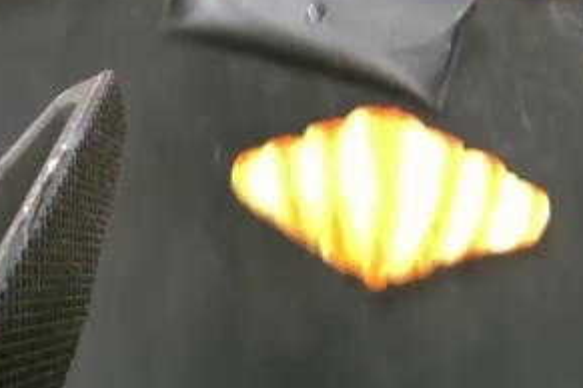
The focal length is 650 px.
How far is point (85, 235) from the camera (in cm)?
10.3
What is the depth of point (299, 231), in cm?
30.1
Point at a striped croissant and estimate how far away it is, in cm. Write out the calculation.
Position in the image: (395, 201)
Edge pixels: (346, 271), (429, 128)
Size in the image = √((429 - 346)² + (271 - 128)²) = 165 px
Physical size ≈ 7.9 cm
Distance = focal length · physical size / size in the image = 650 · 7.9 / 165 = 31.1 cm
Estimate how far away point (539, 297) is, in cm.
32.1
